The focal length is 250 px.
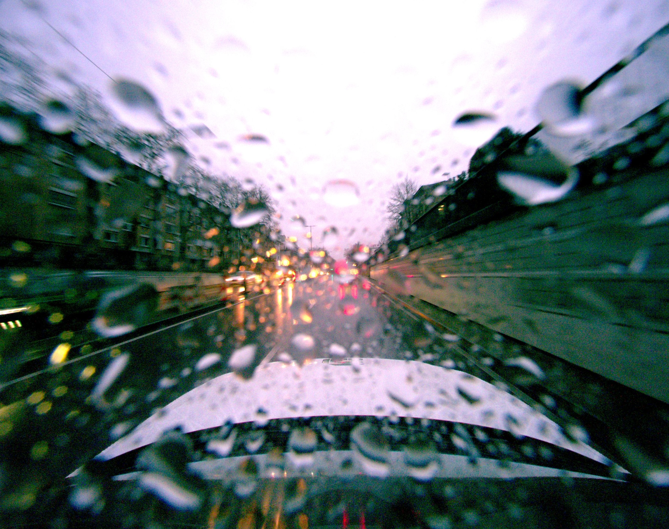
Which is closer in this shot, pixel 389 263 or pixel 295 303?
pixel 389 263

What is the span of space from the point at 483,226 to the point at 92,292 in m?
10.3

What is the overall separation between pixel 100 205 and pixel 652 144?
40.2 metres

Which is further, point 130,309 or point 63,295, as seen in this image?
point 130,309

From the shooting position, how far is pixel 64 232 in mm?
25097

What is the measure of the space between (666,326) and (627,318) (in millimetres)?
306

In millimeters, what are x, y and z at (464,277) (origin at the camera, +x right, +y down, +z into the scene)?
(2970, 341, 5908)

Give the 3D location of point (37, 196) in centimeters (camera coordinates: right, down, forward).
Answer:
(-2745, -593, 2275)

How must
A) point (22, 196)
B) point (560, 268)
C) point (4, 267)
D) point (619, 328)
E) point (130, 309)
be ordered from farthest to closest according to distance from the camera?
point (22, 196) > point (4, 267) > point (130, 309) > point (560, 268) > point (619, 328)

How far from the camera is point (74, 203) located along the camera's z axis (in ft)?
84.8

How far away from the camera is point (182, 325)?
8152mm

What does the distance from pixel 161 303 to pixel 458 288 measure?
899cm

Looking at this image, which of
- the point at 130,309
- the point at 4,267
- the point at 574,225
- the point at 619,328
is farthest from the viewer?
the point at 4,267

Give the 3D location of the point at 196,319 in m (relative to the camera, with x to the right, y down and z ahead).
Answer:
(-4.74, 1.85, 8.34)

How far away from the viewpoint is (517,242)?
4114 millimetres

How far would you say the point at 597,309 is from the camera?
2.88m

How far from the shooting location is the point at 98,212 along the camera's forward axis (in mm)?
28334

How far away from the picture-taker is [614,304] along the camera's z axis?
271 centimetres

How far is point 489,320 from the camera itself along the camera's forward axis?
4.93 metres

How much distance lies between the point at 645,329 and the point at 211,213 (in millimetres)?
11345

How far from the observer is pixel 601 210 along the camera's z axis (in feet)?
9.20

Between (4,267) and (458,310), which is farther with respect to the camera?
(4,267)

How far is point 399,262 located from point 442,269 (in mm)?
5637
